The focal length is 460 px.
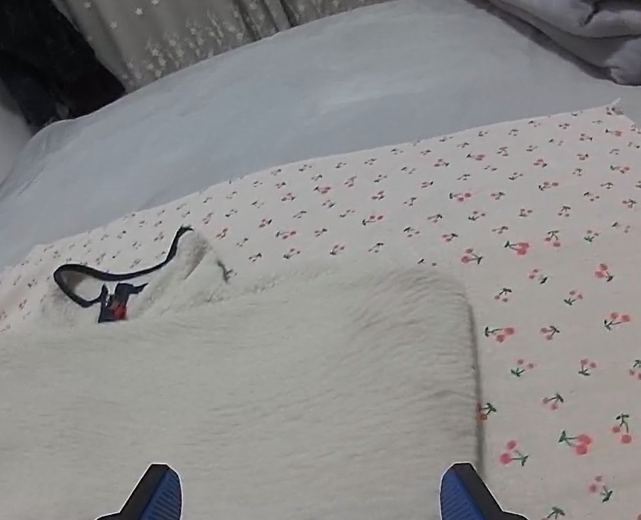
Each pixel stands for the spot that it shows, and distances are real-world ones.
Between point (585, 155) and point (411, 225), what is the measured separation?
0.20 meters

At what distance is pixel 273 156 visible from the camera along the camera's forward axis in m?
0.56

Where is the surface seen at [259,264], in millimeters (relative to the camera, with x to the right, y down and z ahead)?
(-51, 3, 388)

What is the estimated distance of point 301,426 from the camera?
0.20 meters

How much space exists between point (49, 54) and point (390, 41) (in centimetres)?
173.9

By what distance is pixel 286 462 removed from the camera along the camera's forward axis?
0.19 m

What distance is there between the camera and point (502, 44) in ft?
2.27

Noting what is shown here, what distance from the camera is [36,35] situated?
5.447 ft

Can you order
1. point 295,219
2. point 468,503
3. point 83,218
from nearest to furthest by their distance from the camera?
point 468,503, point 295,219, point 83,218

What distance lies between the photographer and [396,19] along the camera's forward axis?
3.260 feet

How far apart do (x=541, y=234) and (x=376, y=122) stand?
29.1cm

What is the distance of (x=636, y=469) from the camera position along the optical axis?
0.17 m

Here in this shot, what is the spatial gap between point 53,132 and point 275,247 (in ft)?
4.30

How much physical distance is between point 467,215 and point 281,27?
206.3cm

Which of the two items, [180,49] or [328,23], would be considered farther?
[180,49]

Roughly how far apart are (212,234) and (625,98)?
0.52 meters

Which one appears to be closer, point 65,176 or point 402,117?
point 402,117

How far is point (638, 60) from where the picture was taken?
1.559 feet

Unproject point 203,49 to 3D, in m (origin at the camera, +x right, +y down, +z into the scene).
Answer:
(-0.567, -1.090, 2.110)

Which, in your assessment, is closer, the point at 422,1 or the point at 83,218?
the point at 83,218

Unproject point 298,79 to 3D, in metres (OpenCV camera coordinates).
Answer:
(-0.038, -0.329, 0.788)

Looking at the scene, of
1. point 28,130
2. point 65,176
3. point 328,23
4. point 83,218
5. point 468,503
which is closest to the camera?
point 468,503

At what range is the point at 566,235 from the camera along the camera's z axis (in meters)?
0.31
